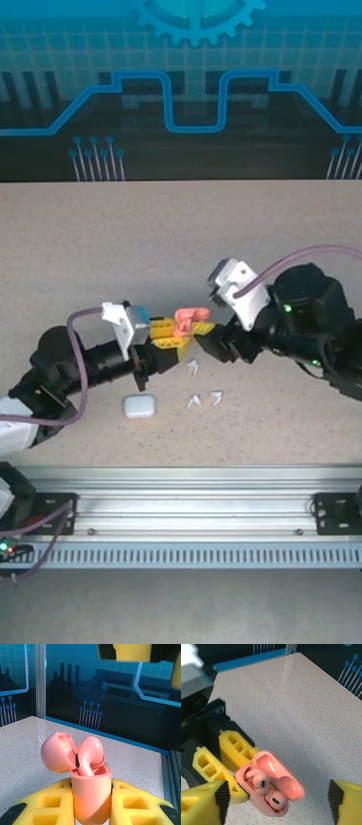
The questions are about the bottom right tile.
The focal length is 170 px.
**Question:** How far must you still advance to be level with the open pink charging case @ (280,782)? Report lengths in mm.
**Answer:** The open pink charging case @ (280,782) is 48 mm ahead.

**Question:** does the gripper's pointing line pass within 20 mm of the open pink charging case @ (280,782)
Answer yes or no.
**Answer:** No

